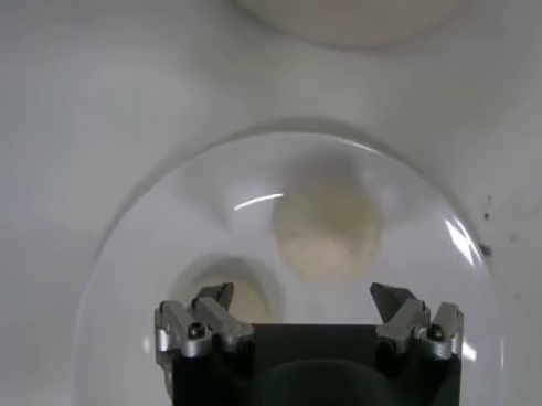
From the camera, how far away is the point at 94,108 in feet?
0.975

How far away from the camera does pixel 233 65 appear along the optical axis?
1.014 feet

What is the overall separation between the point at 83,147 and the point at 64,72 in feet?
0.214

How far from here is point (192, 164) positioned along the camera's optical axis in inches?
10.89

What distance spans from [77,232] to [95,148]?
0.067 m

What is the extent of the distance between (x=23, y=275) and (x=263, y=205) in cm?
18.7

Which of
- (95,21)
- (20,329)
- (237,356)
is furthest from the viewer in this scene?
(95,21)

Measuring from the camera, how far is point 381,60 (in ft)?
1.045

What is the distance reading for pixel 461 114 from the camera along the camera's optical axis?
0.317 m

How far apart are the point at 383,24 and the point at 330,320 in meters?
0.263

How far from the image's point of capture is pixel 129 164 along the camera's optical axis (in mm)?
293

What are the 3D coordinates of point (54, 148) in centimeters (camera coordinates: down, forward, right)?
(-4.3, 29.1, -17.0)

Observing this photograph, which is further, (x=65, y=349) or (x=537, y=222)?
(x=537, y=222)

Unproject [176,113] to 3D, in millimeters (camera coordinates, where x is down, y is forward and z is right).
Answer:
(-74, 301, -78)

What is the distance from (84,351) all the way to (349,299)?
0.198 metres

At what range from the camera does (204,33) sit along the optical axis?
1.020 ft

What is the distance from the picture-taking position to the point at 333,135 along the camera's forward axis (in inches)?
12.07

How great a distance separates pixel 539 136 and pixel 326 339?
0.302m

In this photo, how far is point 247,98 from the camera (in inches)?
12.06

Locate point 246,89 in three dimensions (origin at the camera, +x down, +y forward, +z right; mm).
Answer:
(-96, 307, -20)

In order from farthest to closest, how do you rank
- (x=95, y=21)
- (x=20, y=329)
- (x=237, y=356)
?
(x=95, y=21), (x=20, y=329), (x=237, y=356)

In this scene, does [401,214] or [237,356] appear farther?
[401,214]
